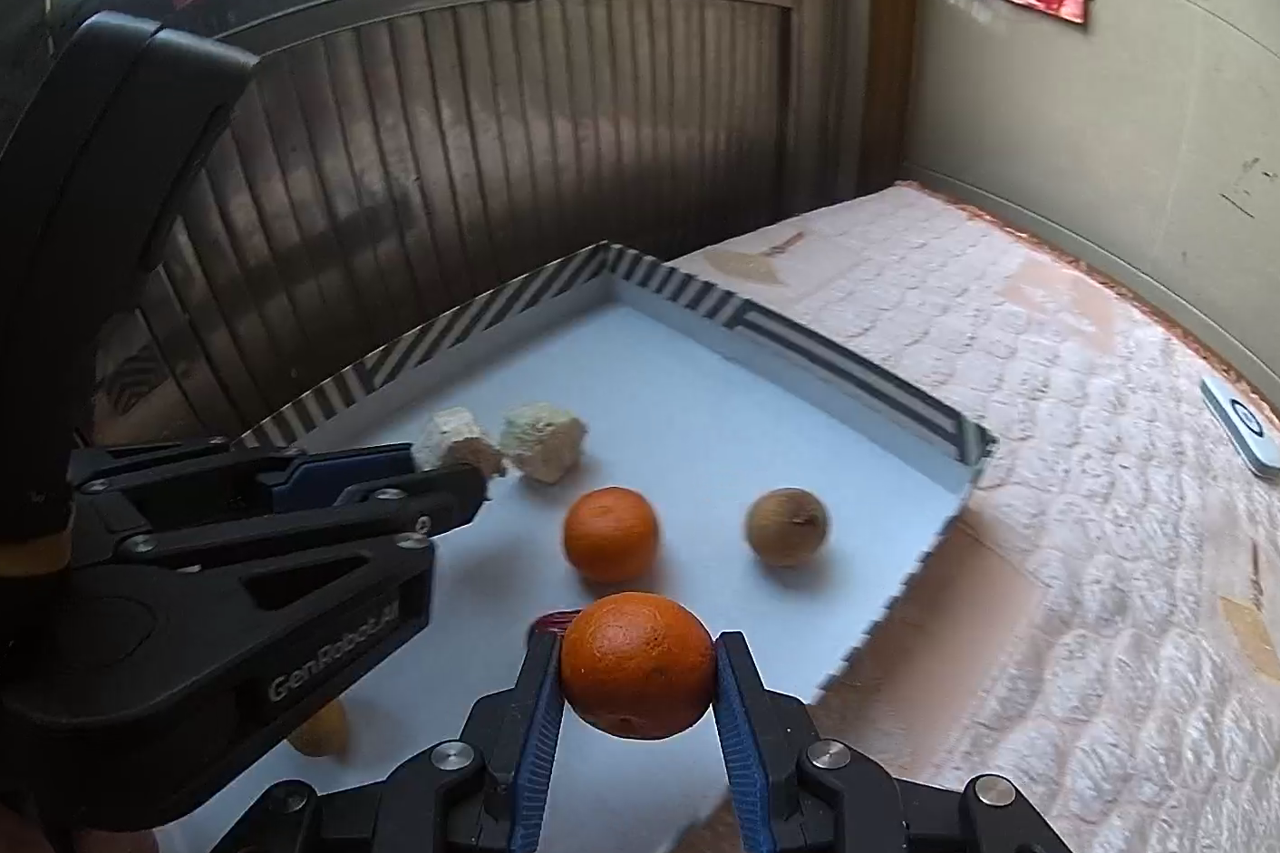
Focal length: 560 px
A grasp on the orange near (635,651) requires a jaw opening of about 1.2 inches.
